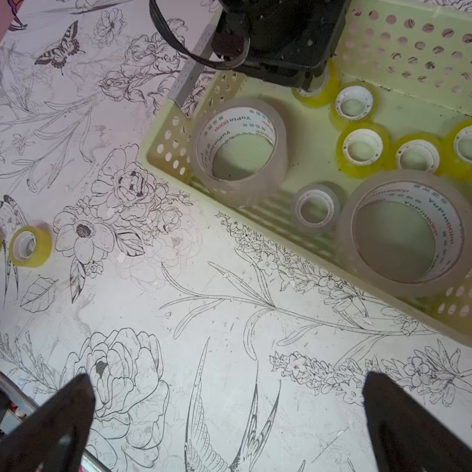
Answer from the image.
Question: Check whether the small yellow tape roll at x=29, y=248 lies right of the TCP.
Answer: No.

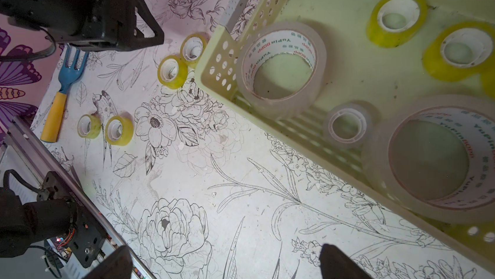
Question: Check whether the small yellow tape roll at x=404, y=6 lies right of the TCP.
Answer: Yes.

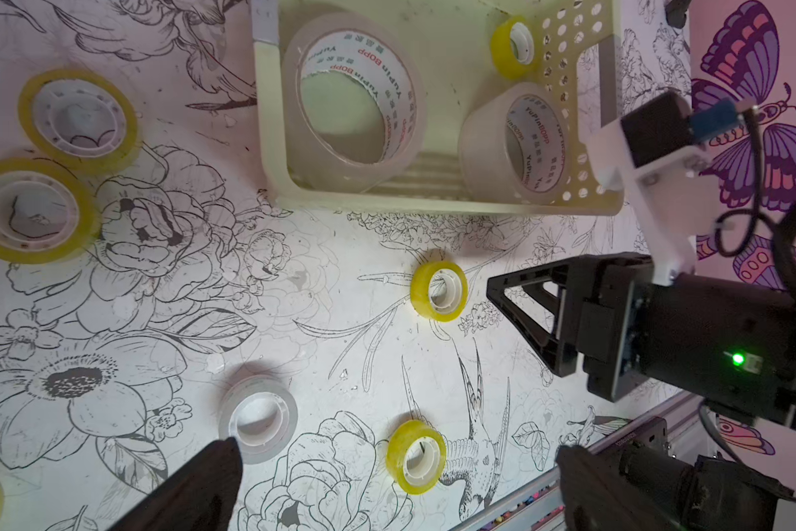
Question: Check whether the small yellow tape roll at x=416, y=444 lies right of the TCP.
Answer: Yes.

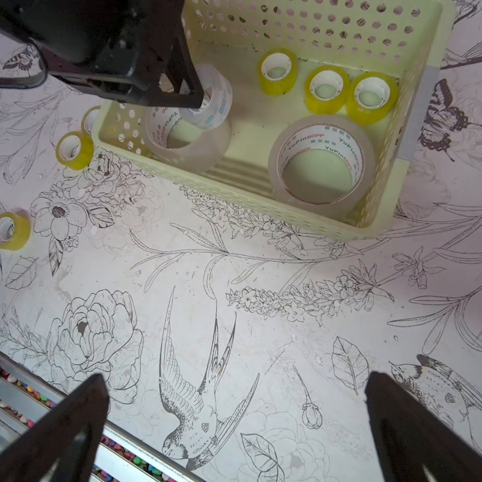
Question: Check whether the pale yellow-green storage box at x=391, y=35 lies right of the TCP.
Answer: Yes.

